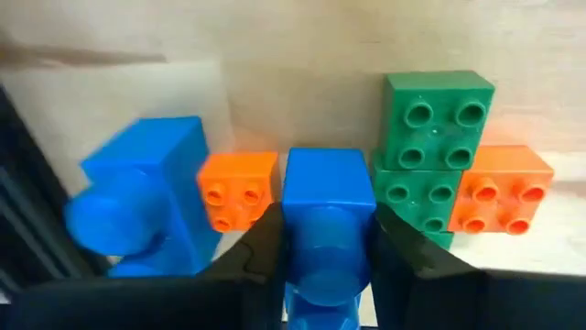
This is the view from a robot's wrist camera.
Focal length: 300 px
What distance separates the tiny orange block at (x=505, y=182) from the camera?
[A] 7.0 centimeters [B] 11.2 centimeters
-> [B] 11.2 centimeters
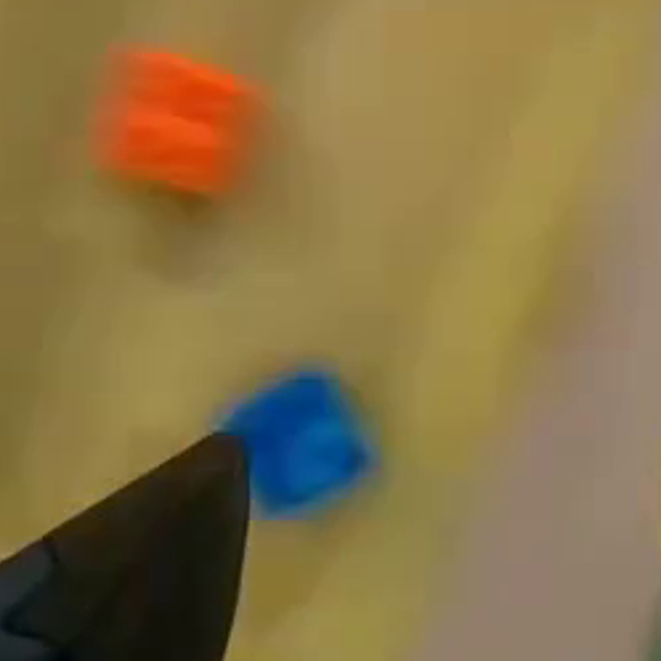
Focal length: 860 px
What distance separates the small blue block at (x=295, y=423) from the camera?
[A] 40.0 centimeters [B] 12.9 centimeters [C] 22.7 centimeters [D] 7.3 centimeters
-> [C] 22.7 centimeters
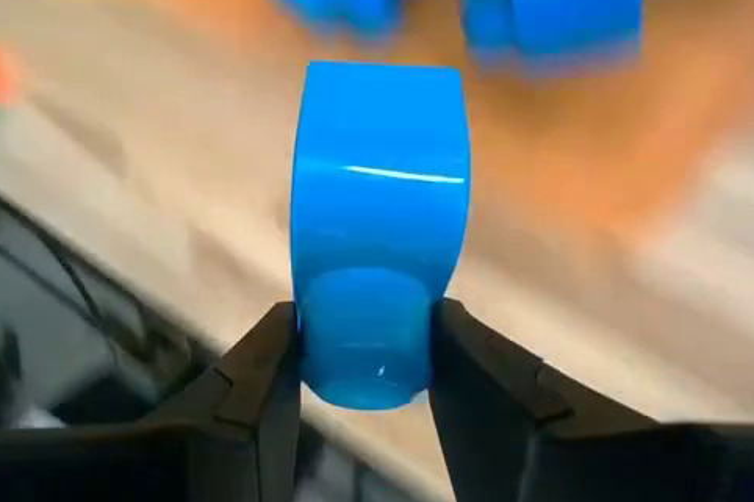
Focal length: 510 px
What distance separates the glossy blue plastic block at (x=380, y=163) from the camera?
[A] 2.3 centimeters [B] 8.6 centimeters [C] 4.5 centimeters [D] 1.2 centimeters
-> [B] 8.6 centimeters
